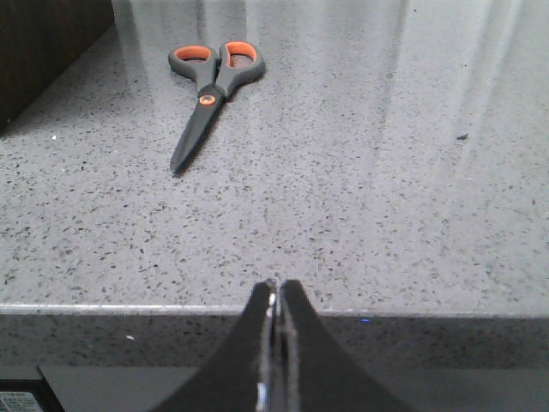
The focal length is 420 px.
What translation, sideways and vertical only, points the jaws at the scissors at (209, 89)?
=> You'd go 4.7 cm left and 3.7 cm up.
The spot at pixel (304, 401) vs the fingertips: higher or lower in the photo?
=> In the photo, the spot at pixel (304, 401) appears lower than the fingertips.
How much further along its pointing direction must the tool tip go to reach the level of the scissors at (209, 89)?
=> 21.4 cm from the fingertips.
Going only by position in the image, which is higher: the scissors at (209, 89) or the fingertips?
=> The scissors at (209, 89) is higher in the image.
